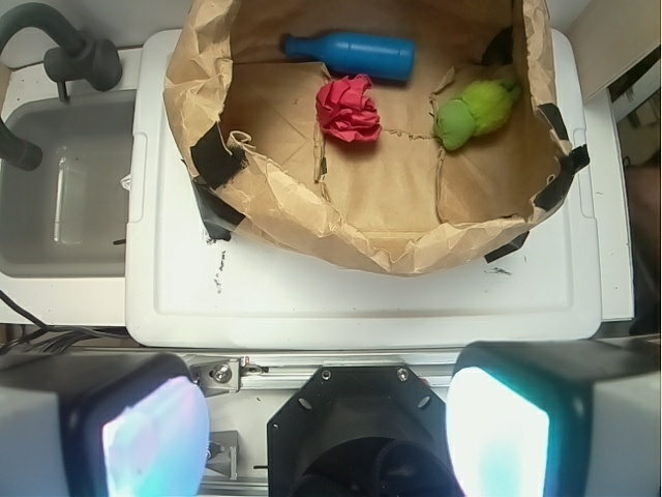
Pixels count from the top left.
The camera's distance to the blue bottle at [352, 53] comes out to 281mm.
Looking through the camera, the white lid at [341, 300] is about 283mm away.
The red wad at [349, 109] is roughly 49mm across.
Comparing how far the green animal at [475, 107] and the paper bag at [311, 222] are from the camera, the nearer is the paper bag.
